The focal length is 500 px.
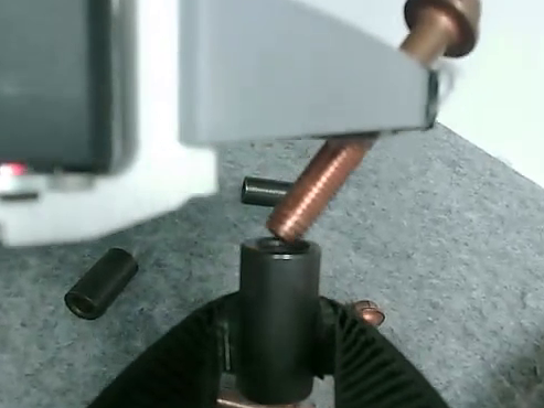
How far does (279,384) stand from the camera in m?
0.11

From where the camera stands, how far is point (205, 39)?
71 millimetres

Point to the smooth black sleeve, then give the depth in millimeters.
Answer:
(278, 315), 112 millimeters

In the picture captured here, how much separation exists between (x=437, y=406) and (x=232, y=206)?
244 millimetres

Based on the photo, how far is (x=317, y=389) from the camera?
0.752 feet

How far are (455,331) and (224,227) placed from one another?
0.15 m

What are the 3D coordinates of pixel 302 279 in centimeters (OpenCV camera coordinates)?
(0.7, 1.7, 11.3)

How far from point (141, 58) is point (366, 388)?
6.9cm

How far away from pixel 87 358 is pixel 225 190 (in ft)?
0.48

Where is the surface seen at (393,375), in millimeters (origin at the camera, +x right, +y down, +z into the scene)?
(23, 33, 94)

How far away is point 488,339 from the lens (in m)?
0.28

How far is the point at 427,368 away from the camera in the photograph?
0.828ft

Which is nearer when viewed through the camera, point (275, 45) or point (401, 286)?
point (275, 45)

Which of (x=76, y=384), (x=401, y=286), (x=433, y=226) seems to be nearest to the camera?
(x=76, y=384)

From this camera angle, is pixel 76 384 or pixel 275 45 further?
pixel 76 384

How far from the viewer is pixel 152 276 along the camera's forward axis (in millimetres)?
261

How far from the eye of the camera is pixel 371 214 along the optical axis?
1.146 feet

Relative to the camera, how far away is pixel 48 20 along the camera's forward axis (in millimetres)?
63
